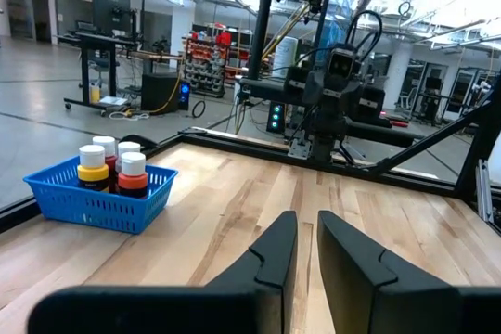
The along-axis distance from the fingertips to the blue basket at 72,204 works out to 23.0 cm.
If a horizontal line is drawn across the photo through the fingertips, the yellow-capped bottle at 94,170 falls above it.
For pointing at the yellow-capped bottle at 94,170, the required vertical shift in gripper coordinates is down.
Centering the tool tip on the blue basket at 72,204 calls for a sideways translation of 26.6 cm to the left.
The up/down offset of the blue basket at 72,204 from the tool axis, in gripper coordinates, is 10.9 cm down.
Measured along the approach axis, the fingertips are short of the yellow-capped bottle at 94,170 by 24.6 cm.
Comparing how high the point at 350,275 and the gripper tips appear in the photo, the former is lower.
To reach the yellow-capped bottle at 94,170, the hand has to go left.
